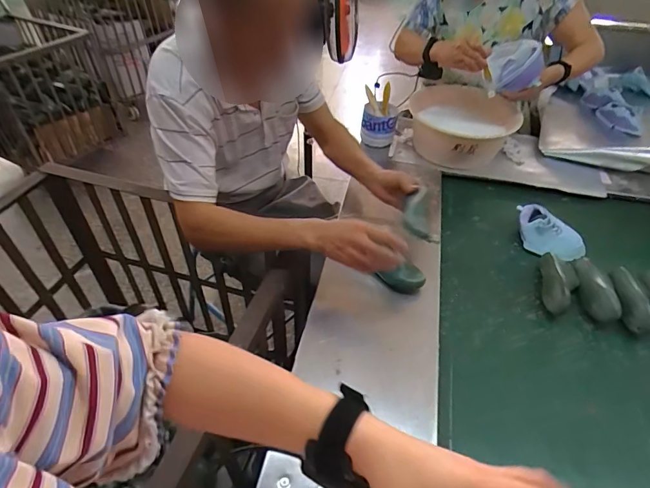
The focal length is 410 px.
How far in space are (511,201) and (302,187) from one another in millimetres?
567

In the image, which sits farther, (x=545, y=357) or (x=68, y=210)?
(x=68, y=210)

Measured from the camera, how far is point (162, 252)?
115.7 cm

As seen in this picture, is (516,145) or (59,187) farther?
(516,145)

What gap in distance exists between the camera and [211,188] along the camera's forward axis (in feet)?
2.572

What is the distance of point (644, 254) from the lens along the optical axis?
3.365ft

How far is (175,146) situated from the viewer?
0.752 m

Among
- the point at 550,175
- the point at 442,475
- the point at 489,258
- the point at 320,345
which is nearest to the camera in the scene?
the point at 442,475

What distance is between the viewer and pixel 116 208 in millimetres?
1029

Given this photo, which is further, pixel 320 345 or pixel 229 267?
pixel 229 267

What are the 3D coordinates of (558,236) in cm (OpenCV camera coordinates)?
(54.2, -1.7, 95.1)

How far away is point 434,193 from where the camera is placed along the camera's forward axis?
3.418 ft

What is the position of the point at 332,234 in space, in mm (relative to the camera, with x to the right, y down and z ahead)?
(13, -16, 695)

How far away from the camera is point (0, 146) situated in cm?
218.8

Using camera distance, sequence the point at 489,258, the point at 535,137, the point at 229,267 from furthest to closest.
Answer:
the point at 535,137 > the point at 229,267 > the point at 489,258

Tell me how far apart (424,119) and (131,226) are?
0.865 meters

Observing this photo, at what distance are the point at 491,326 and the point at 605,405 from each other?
0.733 ft

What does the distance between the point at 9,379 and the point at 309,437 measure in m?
0.191

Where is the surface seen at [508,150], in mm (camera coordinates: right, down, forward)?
(546, -279, 1217)

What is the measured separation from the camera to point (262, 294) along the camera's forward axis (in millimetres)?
756

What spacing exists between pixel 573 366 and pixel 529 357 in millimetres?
83

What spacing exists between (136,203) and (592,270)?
1054 mm

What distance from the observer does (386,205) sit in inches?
36.75
